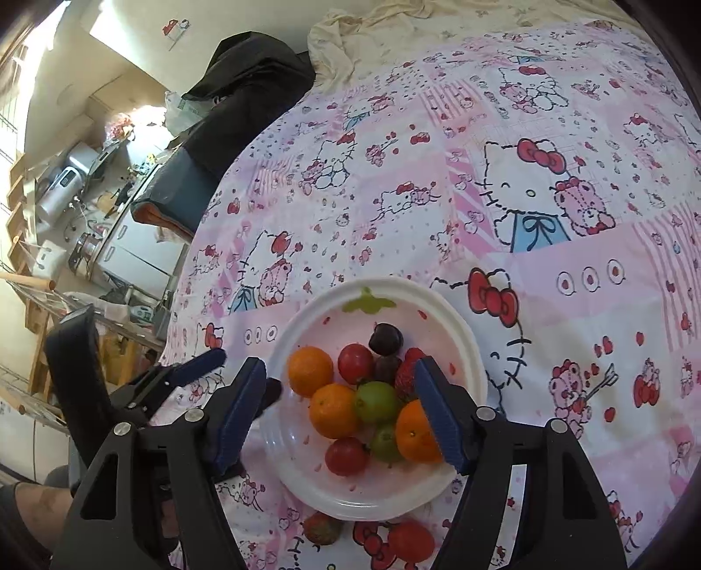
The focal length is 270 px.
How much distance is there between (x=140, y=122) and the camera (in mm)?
1910

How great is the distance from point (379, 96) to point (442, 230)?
1.240 ft

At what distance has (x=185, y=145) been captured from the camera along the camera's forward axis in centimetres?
50.4

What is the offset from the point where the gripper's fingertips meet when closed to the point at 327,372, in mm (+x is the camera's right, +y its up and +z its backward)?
(-10, -29, -83)

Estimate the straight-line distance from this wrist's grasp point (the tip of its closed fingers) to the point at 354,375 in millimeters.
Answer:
81

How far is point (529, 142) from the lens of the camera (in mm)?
190

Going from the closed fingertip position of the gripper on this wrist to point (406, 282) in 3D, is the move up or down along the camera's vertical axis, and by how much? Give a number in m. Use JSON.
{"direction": "up", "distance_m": 0.044}

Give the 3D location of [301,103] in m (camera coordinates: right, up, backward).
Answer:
(-0.100, 0.491, -0.579)

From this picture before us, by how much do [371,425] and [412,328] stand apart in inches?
3.24

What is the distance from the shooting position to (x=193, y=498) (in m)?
0.042

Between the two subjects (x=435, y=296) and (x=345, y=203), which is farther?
(x=345, y=203)

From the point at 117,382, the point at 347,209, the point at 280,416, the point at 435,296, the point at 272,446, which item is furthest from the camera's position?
the point at 117,382

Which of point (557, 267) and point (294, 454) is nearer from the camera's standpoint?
point (557, 267)

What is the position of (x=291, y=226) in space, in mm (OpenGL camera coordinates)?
(-66, 88, -359)

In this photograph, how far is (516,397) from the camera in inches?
5.49

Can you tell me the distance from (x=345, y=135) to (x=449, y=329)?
0.370 m

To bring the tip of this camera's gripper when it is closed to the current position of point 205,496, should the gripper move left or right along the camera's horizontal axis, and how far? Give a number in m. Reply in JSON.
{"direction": "left", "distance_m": 0.032}

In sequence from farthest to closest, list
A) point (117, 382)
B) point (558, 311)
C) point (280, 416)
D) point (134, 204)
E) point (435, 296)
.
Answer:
point (117, 382), point (134, 204), point (280, 416), point (435, 296), point (558, 311)

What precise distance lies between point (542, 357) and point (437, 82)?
0.430m

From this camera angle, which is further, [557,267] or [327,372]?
[327,372]

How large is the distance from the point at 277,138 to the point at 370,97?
0.703 feet

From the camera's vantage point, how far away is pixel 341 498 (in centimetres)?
16.4

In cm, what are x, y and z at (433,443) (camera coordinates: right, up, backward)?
(5.4, -8.6, -13.0)

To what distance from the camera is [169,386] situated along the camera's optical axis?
183mm

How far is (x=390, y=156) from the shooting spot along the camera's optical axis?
31.2 centimetres

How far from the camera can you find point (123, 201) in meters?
2.055

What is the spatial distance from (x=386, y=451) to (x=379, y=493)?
0.128 ft
